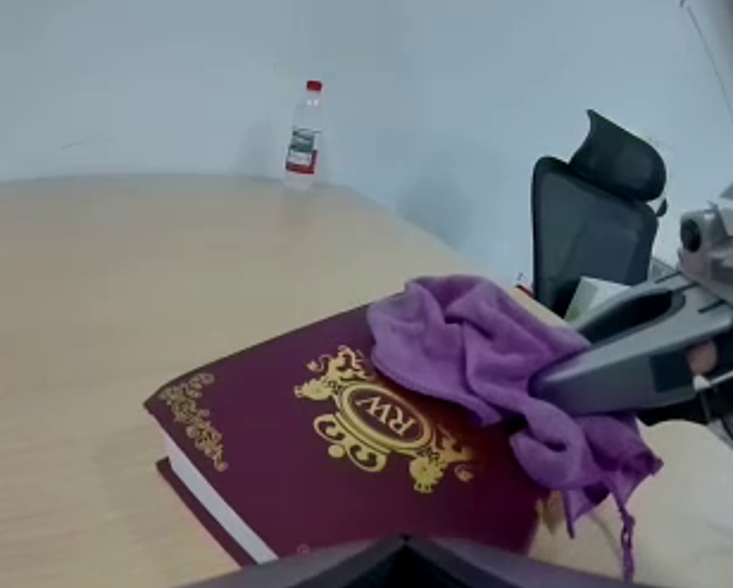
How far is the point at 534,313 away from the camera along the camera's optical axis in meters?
0.474

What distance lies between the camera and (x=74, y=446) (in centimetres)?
15.1

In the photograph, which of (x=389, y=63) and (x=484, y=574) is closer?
(x=484, y=574)

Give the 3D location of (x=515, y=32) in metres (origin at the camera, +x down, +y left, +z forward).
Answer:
(-0.855, -0.450, 0.999)

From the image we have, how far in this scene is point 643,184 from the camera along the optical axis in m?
0.849

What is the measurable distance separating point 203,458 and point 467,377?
125 millimetres

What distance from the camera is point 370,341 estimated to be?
0.688ft

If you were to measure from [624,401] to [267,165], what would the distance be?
0.902 m

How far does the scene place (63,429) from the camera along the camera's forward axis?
0.158 m

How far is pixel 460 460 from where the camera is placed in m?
0.141

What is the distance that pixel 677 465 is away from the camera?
0.232m

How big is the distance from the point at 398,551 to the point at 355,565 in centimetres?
1.6

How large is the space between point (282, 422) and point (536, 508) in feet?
0.380

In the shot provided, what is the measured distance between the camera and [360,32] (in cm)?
82.1

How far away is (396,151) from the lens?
3.374 feet

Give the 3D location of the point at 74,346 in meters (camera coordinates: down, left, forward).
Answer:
(0.029, 0.208, 0.218)

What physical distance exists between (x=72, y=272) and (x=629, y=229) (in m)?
1.223

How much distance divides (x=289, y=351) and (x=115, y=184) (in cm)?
66.7

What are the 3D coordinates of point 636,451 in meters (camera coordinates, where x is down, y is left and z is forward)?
(0.077, -0.140, 0.145)

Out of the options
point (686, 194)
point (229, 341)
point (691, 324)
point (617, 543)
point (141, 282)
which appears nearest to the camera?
point (691, 324)

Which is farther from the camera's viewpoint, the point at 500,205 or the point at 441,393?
the point at 500,205

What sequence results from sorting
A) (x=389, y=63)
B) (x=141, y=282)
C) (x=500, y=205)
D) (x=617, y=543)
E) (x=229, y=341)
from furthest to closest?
(x=500, y=205) → (x=389, y=63) → (x=141, y=282) → (x=229, y=341) → (x=617, y=543)

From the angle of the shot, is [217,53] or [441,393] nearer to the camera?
[441,393]
